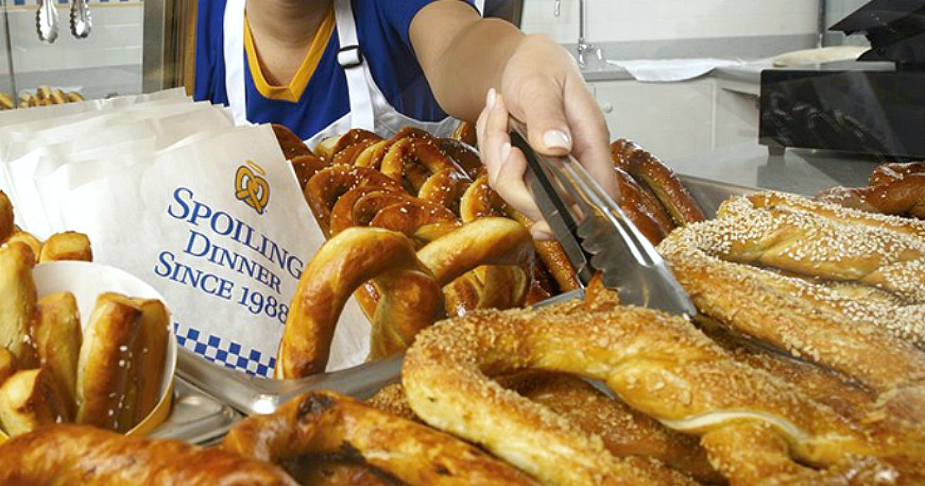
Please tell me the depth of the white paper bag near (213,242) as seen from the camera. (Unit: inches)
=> 38.3 inches.
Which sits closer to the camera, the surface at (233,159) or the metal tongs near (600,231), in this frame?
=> The metal tongs near (600,231).
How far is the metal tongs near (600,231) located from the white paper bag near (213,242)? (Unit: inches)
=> 12.0 inches.
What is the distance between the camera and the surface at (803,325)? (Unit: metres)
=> 0.726 metres.
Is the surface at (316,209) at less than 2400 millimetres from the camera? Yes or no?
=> Yes.
